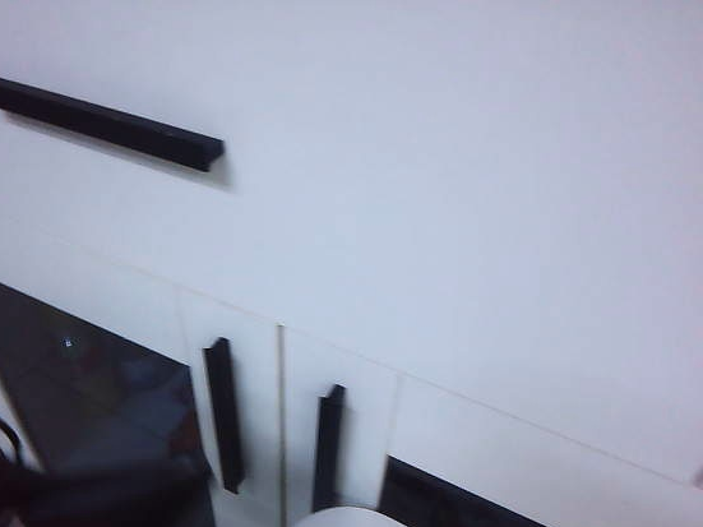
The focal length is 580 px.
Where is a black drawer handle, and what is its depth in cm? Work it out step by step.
Location: (157, 139)
Edges: (89, 136), (98, 105)
Apparent span = √((98 − 89)² + (136 − 105)²) = 32 px
Actual span ≈ 1.4 cm
Distance from the camera = focal length × actual span / apparent span = 580 × 1.4 / 32 = 25.4 cm
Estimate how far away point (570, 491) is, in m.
0.28
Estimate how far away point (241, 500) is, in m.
0.45
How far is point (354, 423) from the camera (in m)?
0.33
